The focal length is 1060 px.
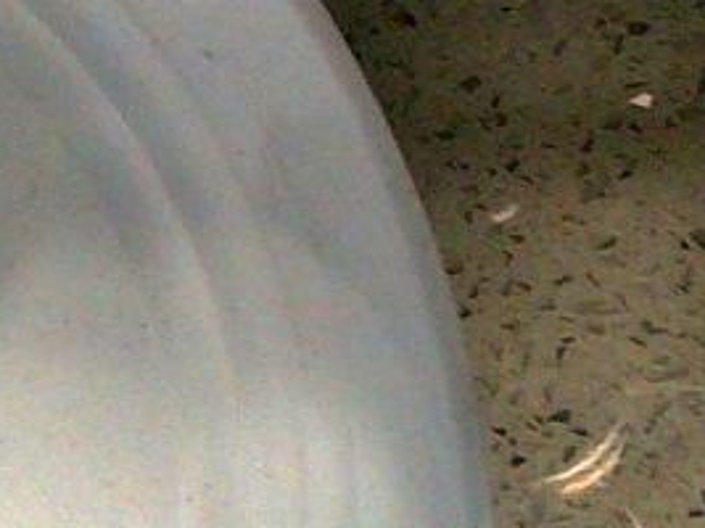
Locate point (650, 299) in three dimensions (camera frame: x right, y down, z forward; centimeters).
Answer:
(3.3, 0.4, 11.9)

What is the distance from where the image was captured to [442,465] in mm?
99

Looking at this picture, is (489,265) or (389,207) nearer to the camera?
(389,207)

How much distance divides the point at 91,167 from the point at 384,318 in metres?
0.038

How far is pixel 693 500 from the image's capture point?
12.2cm

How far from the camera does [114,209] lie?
0.115 meters

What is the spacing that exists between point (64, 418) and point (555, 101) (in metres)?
0.066

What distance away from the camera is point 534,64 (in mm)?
115

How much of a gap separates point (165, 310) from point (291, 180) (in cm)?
2.4

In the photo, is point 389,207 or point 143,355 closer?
point 389,207

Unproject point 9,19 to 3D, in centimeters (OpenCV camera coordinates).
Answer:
(-3.8, -2.7, 11.2)

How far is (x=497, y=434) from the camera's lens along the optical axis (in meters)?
0.124

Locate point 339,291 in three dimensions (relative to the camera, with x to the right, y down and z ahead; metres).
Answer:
(-0.001, 0.003, 0.104)

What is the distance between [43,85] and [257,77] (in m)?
0.028

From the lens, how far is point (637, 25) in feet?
0.370

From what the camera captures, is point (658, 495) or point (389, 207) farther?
point (658, 495)

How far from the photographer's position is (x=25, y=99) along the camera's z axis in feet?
0.374

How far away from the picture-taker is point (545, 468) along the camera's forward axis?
4.88 inches

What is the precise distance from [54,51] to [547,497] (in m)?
0.075

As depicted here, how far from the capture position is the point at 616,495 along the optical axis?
0.123 meters

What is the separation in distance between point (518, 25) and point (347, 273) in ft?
0.114
